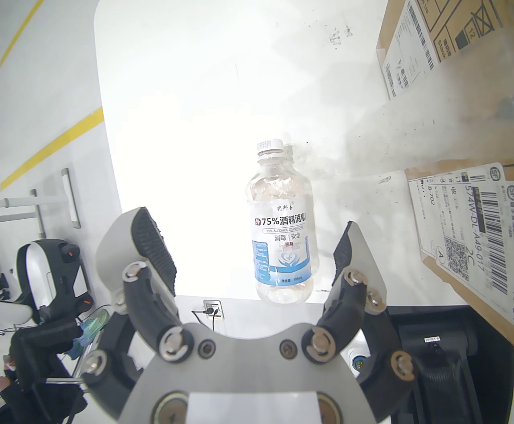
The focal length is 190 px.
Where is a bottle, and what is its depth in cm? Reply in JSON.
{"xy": [279, 193], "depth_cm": 19.1}
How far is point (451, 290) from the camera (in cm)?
19.2
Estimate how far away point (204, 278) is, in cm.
31.1
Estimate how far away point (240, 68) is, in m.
0.243
